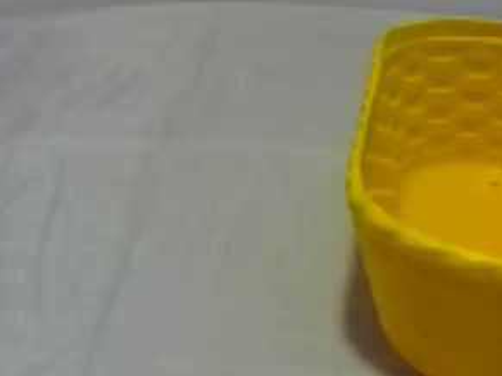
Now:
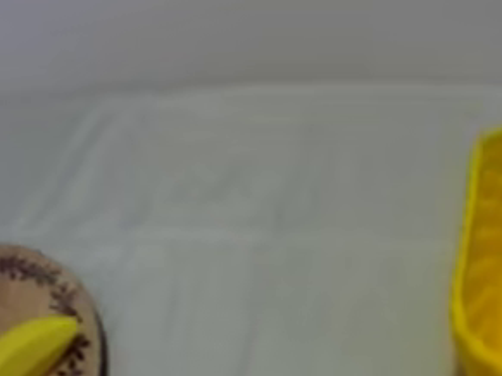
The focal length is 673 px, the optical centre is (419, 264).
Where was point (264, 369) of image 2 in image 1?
[146, 271]
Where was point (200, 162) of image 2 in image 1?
[93, 75]
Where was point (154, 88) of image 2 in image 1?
[52, 8]
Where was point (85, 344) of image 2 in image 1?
out of view
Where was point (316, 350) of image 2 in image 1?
[201, 252]
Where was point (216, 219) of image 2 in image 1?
[104, 127]
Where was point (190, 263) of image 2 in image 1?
[73, 167]
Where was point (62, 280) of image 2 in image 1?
out of view
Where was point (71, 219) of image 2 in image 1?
out of view
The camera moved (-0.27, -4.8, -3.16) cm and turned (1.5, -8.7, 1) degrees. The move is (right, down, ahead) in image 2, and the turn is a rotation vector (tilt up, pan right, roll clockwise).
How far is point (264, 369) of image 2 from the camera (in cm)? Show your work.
In image 1: (146, 271)
Lens distortion: too large to triangulate
Depth ≈ 39.6 cm
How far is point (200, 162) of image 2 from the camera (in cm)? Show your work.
In image 1: (93, 75)
Lens distortion: too large to triangulate
Depth ≈ 54.7 cm
